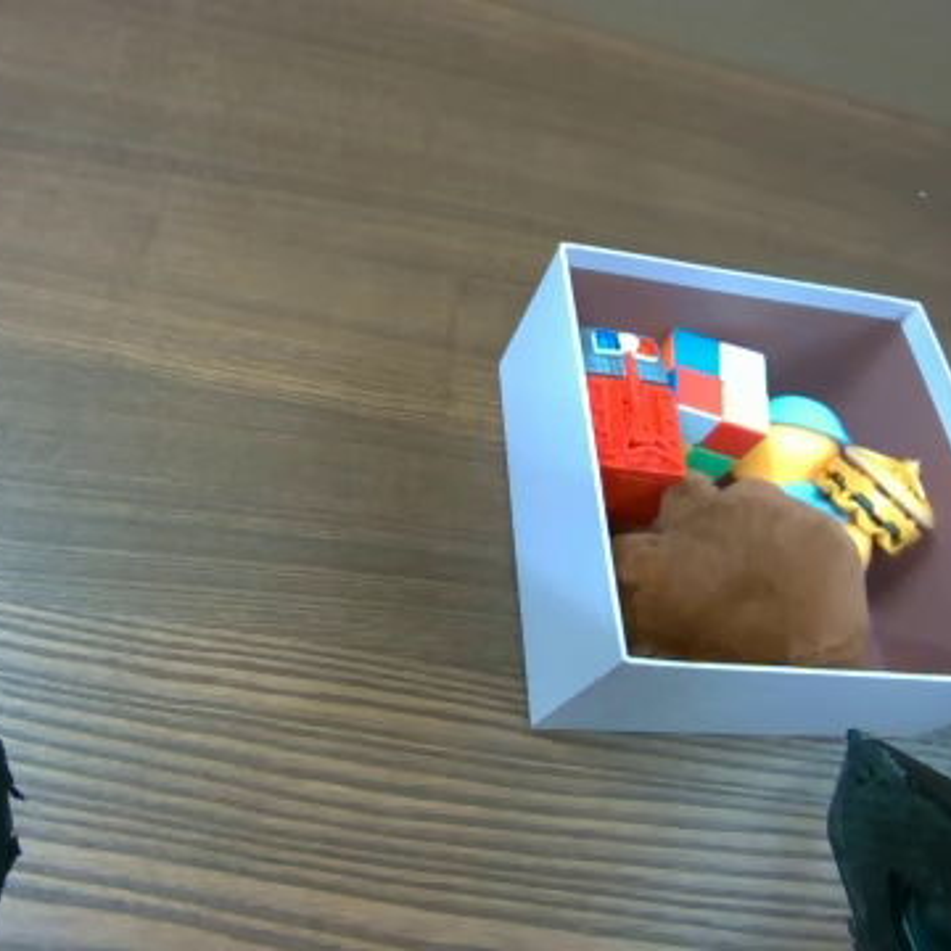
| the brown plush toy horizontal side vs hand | Right |
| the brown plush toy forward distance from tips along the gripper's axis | 218 mm |
